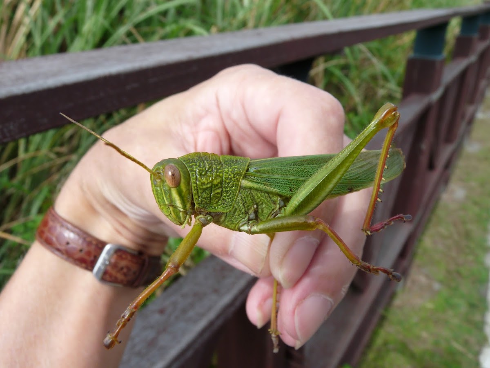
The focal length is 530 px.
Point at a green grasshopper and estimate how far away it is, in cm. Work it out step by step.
Position in the image: (267, 196)
Opposite edges: (169, 218), (404, 162)
Apparent size = √((404 − 169)² + (218 − 162)²) = 242 px
True size ≈ 8.7 cm
Depth = focal length × true size ÷ apparent size = 530 × 8.7 ÷ 242 = 19.1 cm
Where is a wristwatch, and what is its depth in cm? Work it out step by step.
Position in the image: (97, 253)
Opposite edges: (37, 227), (155, 279)
Apparent size = √((155 − 37)² + (279 − 227)²) = 129 px
True size ≈ 5.4 cm
Depth = focal length × true size ÷ apparent size = 530 × 5.4 ÷ 129 = 22.2 cm
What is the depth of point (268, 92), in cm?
22.1
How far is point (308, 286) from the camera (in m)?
0.203
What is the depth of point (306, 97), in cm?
21.5
